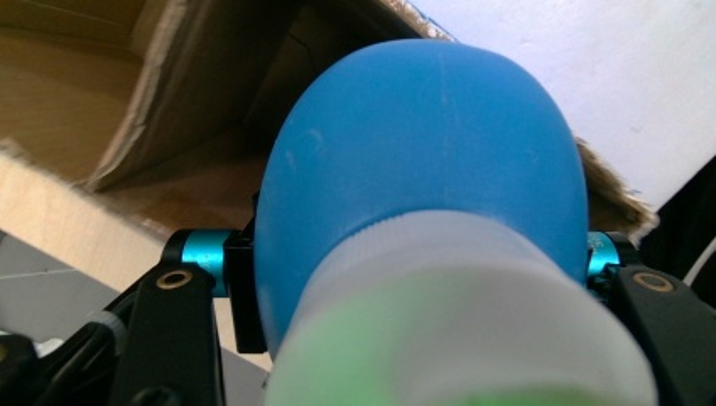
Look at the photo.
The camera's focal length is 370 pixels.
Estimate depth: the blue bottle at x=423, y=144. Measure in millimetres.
~82 millimetres
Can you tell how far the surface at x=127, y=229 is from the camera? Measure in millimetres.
~324 millimetres
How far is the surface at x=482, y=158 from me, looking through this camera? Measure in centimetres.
~8.1 centimetres
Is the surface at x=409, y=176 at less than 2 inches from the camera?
No
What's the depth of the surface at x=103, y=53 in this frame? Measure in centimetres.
~21.4 centimetres
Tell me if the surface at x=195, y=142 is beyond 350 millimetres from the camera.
No
